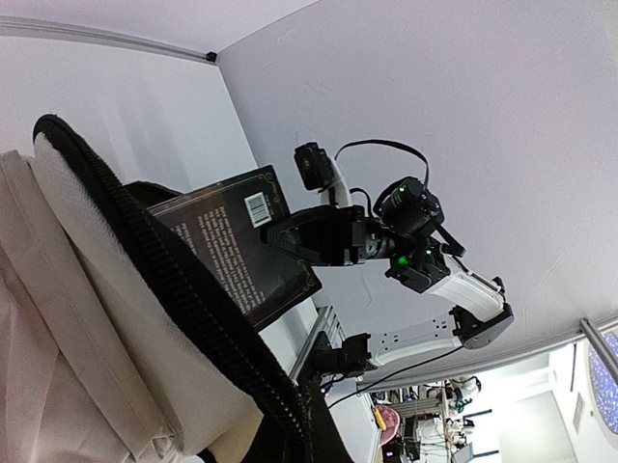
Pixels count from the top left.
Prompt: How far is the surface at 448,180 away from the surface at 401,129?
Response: 16.1 centimeters

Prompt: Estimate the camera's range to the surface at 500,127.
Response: 63.0 centimeters

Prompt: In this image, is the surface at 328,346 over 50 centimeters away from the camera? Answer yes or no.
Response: yes

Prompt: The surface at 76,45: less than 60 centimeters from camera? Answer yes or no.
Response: yes

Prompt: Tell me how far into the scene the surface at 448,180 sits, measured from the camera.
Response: 70.5 centimeters

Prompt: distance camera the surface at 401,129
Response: 70.5 centimeters

